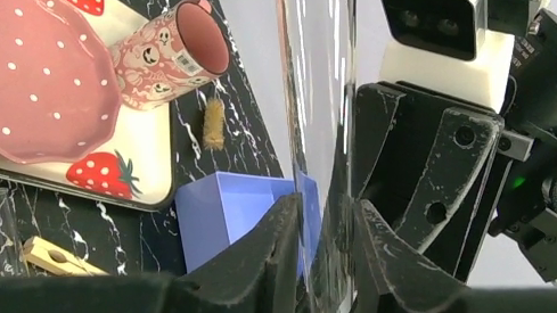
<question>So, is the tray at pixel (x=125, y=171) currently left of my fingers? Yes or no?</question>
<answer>Yes</answer>
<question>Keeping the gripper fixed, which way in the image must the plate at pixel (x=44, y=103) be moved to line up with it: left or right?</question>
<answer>right</answer>
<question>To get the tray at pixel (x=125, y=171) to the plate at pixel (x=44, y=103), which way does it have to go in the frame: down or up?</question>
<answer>up</answer>
